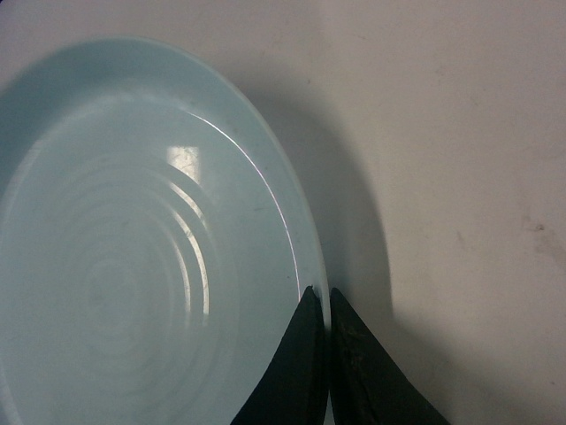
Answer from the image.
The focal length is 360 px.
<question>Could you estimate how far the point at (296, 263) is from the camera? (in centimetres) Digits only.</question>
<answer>10.0</answer>
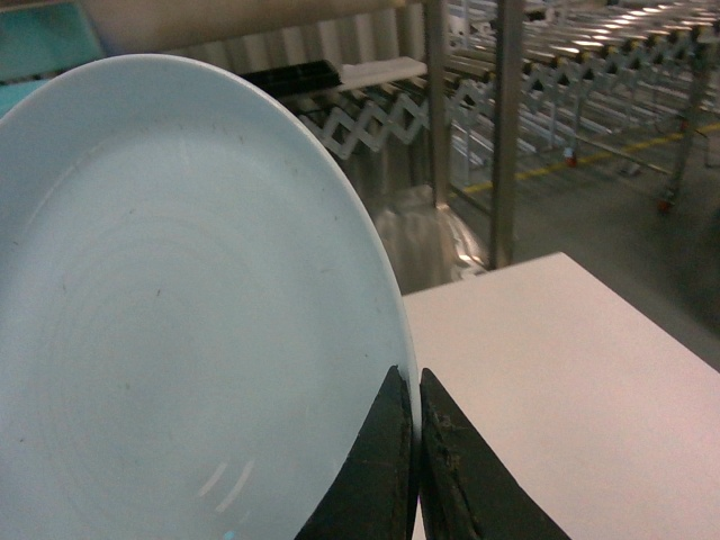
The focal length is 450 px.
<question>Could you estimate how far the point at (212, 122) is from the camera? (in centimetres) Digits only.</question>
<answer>12.3</answer>
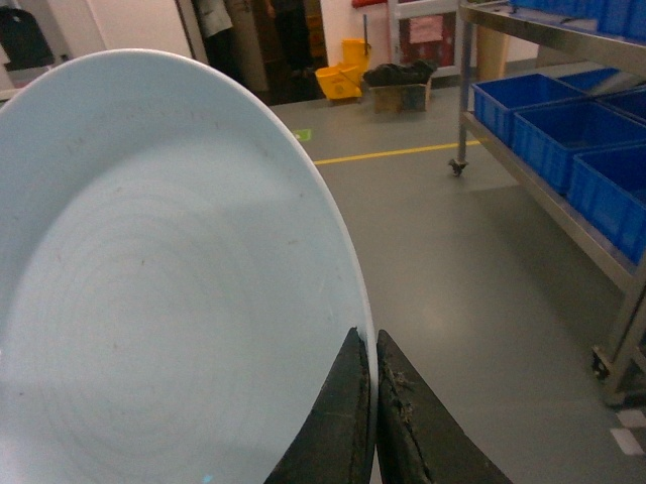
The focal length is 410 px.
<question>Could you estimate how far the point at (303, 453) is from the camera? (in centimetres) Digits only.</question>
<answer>6.3</answer>
